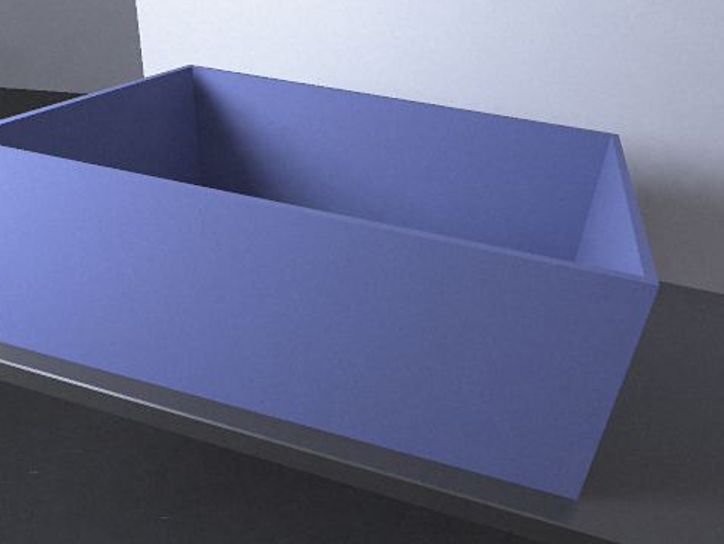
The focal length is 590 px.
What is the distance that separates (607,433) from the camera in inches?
22.84

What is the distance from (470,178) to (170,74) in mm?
430

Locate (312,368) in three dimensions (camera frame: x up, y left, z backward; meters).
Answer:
(-0.086, 0.044, -0.527)

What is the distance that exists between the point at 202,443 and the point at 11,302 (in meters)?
0.928

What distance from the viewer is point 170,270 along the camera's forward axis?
523 mm

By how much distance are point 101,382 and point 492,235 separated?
0.531 metres

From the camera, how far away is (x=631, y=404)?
0.620 meters

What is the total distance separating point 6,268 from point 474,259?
452 millimetres

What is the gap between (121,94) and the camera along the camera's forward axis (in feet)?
2.384

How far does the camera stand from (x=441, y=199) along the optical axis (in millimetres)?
834

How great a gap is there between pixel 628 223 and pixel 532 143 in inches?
11.34

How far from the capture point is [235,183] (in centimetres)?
92.5

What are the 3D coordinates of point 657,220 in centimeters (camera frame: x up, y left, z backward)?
(9.0, -51.9, -101.6)

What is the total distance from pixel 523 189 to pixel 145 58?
2.670ft

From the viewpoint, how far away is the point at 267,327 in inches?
20.48

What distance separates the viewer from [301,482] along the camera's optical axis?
136.3 centimetres

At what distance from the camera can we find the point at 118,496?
130.2cm

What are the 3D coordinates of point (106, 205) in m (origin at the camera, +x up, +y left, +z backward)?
(0.056, 0.216, -0.511)
